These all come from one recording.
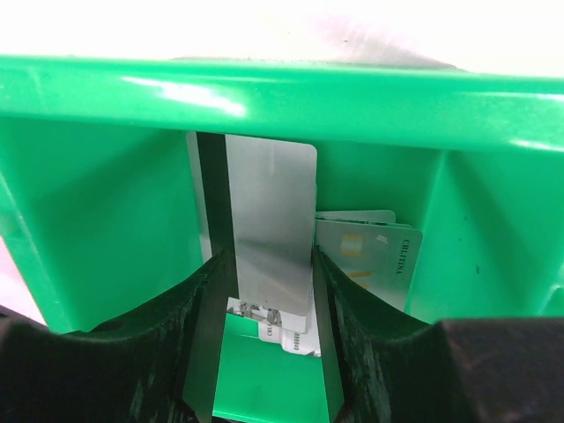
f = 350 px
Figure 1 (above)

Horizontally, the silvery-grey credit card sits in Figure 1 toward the right.
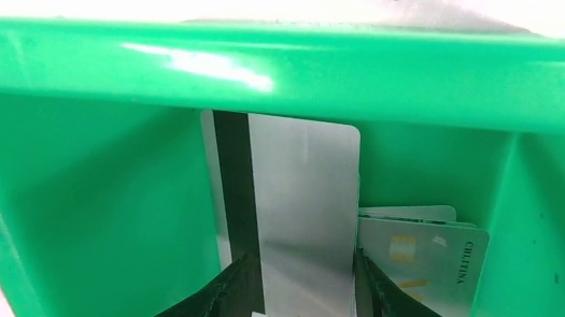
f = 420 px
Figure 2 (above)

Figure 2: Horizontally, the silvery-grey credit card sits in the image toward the right.
